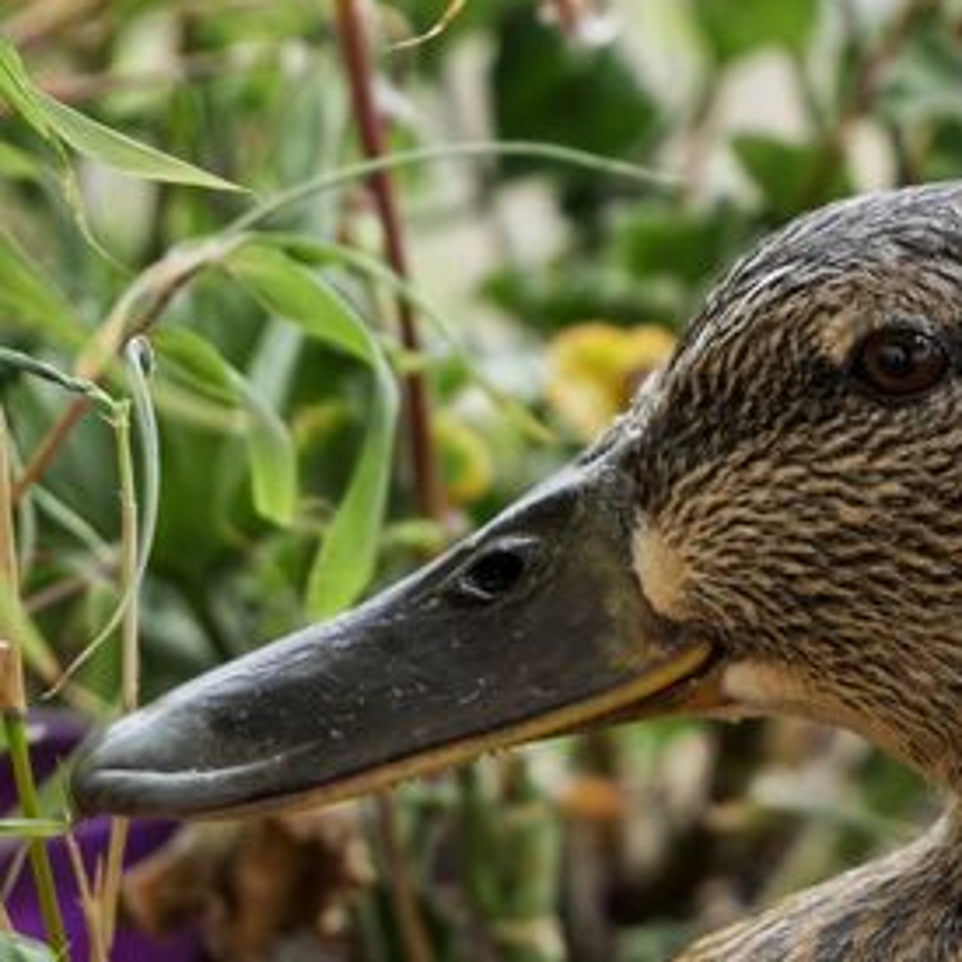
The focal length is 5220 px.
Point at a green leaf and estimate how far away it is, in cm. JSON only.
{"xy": [379, 428], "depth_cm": 47.9}
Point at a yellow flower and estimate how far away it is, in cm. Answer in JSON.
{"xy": [599, 372], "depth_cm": 59.2}
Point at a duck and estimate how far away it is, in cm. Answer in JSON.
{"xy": [921, 568], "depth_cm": 47.5}
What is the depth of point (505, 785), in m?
0.57
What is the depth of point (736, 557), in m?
0.47
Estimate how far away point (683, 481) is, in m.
0.48
